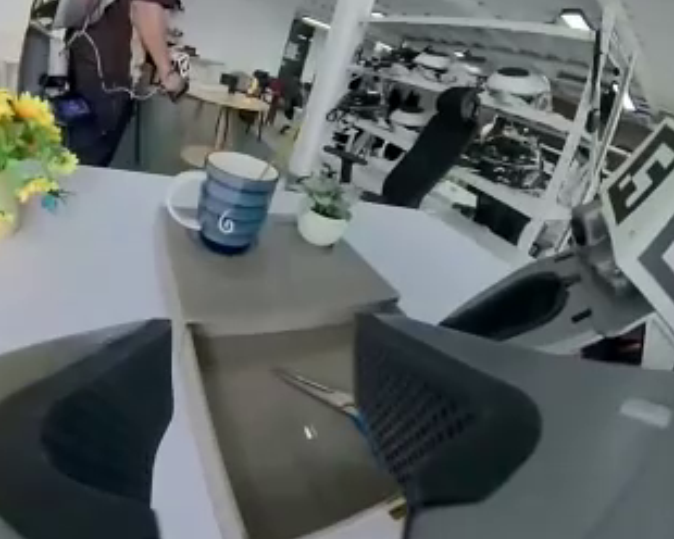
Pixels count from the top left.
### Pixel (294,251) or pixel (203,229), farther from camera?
pixel (294,251)

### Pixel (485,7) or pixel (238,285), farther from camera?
pixel (485,7)

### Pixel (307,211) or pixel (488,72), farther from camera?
pixel (488,72)

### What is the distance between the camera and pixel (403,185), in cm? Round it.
151

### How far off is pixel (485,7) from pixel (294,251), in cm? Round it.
507

